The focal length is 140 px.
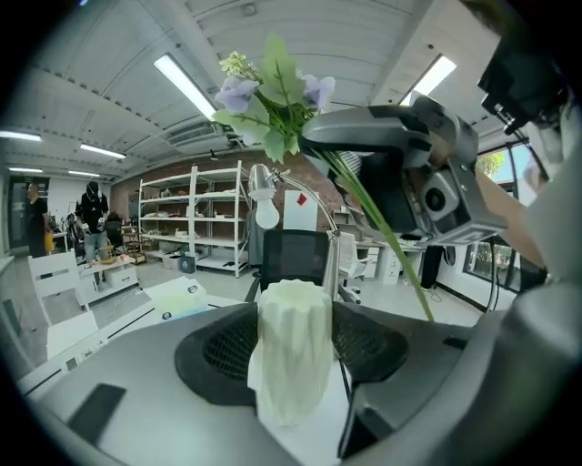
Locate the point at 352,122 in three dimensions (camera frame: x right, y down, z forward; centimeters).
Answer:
(4.0, -7.7, 7.4)

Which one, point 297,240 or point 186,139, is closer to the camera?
point 297,240

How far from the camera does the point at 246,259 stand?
268.5cm

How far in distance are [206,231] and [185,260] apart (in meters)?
0.837

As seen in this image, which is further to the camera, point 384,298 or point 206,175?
point 206,175

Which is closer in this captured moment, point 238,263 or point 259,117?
point 259,117

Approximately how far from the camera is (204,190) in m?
2.667

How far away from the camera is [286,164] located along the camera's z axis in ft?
8.522

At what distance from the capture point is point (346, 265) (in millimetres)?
1602

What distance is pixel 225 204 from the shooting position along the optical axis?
8.826ft

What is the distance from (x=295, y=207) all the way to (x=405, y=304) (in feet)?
7.235

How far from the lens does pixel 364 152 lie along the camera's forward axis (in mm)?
88

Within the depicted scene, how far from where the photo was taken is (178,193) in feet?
7.049

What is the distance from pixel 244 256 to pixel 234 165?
76.68 inches

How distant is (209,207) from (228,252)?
3.410ft

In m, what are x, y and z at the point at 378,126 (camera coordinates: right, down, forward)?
(0.057, -0.072, 0.069)

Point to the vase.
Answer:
(293, 319)

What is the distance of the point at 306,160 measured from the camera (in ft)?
8.435

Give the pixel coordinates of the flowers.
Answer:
[272,101]
